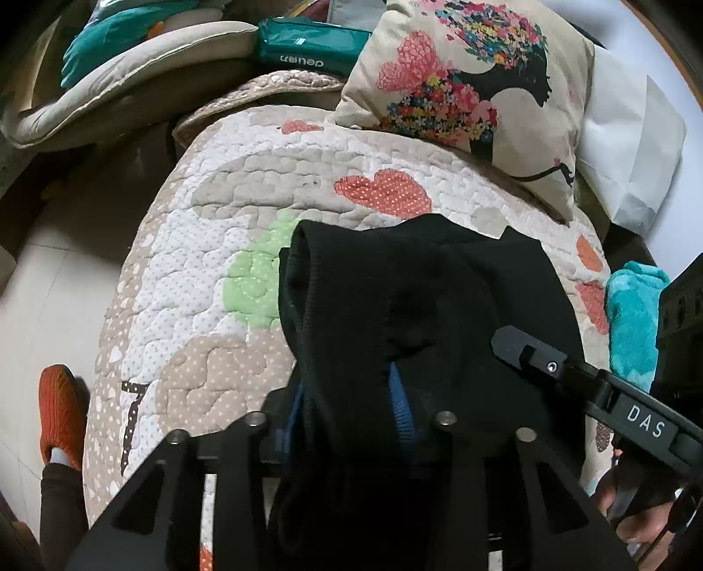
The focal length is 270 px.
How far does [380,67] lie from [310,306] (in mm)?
289

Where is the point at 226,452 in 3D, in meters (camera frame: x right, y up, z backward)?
(-0.035, -0.044, -0.060)

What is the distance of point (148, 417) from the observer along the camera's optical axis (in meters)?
0.11

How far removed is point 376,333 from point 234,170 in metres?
0.19

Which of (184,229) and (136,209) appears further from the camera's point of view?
(136,209)

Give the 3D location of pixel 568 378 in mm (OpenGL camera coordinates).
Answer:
(103, -39, -92)

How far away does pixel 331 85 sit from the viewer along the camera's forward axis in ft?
0.91

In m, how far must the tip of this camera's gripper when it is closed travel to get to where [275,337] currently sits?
0.04

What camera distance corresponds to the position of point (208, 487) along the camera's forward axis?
0.09 metres

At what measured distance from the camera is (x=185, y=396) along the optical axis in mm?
117

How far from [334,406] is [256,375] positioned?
0.06 meters

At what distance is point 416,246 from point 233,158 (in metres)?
0.19

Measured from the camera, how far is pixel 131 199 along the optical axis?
53.4cm

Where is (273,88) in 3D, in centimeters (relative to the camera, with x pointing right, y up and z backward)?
(-9.7, 26.0, -25.7)

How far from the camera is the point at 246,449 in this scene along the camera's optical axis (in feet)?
0.20

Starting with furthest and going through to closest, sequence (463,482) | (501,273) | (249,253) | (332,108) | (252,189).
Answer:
1. (332,108)
2. (252,189)
3. (249,253)
4. (501,273)
5. (463,482)

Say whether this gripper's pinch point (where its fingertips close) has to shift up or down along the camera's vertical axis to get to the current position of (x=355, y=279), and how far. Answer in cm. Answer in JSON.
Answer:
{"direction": "up", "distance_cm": 4.1}

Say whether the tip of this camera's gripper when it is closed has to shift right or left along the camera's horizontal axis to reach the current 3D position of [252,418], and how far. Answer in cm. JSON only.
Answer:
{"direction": "left", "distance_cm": 3.2}

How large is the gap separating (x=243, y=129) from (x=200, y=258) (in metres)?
0.17

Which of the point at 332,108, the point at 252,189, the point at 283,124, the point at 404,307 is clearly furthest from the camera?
the point at 332,108

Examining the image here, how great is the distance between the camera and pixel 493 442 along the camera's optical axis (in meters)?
0.07

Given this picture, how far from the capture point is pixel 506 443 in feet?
0.21

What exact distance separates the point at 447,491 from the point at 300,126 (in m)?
0.31

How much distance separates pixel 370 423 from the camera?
8.7 cm

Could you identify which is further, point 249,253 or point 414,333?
point 249,253

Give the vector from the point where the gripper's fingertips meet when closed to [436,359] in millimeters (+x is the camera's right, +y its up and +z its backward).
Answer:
(38, 6, 17)

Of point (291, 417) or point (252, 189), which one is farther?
point (252, 189)
